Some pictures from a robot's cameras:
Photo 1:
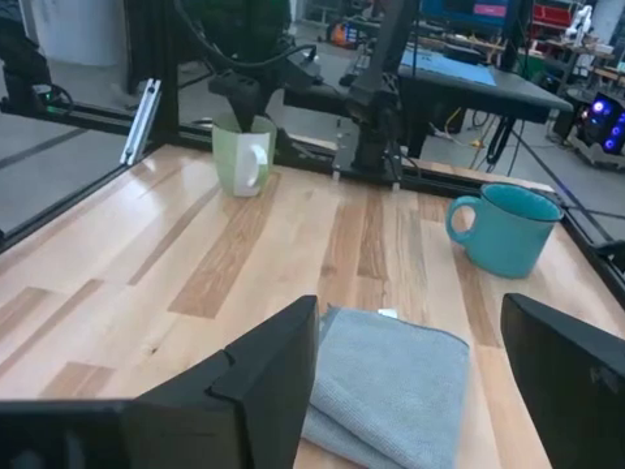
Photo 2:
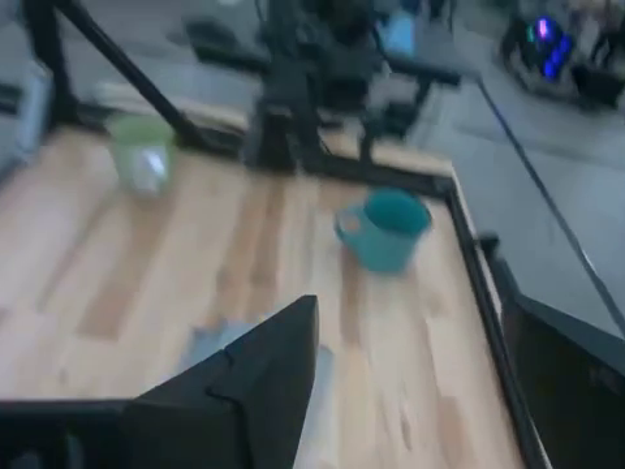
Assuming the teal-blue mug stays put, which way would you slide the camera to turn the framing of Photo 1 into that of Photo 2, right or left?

Right.

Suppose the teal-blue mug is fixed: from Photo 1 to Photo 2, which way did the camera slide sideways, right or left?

Right.

